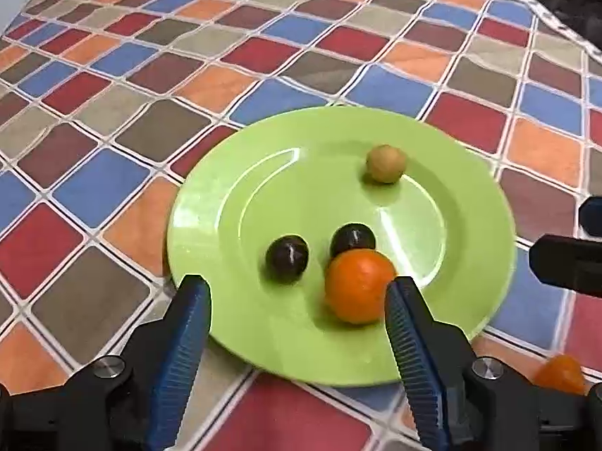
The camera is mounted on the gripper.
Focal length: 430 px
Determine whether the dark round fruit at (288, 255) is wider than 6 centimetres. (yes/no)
No

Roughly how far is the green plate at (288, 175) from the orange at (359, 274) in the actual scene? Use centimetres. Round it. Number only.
12

